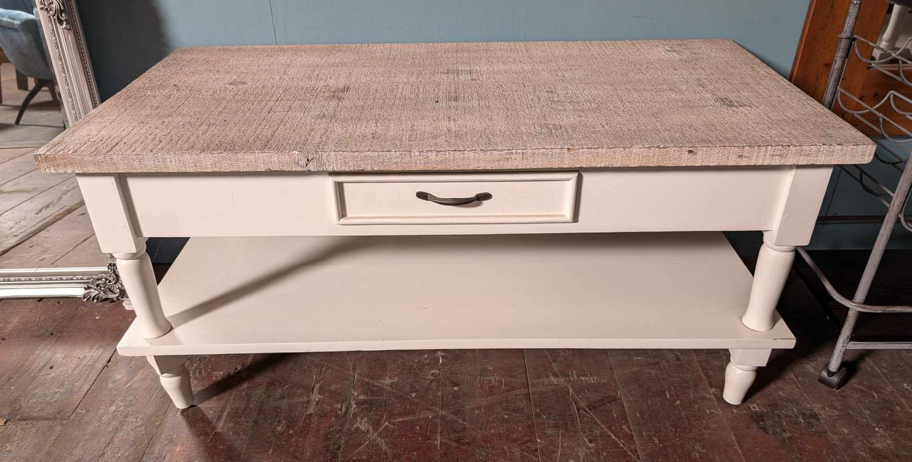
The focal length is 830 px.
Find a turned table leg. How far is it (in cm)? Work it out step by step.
Pixel: (142, 291)
Edge pixels: (129, 254), (157, 336)
Apparent span = √((157 − 129)² + (336 − 254)²) = 87 px
Actual span ≈ 13.4 cm
Distance = focal length × actual span ÷ apparent span = 830 × 13.4 ÷ 87 = 127.8 cm
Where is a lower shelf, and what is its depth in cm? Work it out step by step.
Pixel: (455, 296)
Edge pixels: (127, 332), (783, 324)
Apparent span = √((783 − 127)² + (332 − 324)²) = 656 px
Actual span ≈ 111.0 cm
Distance = focal length × actual span ÷ apparent span = 830 × 111.0 ÷ 656 = 140.4 cm
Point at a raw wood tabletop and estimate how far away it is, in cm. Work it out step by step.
Pixel: (458, 110)
Edge pixels: (36, 155), (854, 129)
Apparent span = √((854 − 36)² + (155 − 129)²) = 818 px
Actual span ≈ 121.2 cm
Distance = focal length × actual span ÷ apparent span = 830 × 121.2 ÷ 818 = 123.0 cm
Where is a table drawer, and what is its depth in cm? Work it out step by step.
Pixel: (457, 190)
Edge pixels: (335, 199), (575, 197)
Apparent span = √((575 − 335)² + (199 − 197)²) = 240 px
Actual span ≈ 34.6 cm
Distance = focal length × actual span ÷ apparent span = 830 × 34.6 ÷ 240 = 119.7 cm
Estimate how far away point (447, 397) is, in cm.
147.8
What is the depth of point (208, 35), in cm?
157.5
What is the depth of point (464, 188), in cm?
118.3
